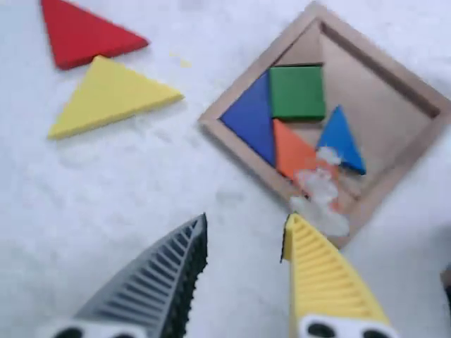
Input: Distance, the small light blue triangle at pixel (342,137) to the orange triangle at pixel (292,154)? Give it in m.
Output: 0.032
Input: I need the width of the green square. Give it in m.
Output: 0.031
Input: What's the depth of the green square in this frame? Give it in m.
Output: 0.189
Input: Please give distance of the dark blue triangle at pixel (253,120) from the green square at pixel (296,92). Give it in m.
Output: 0.030
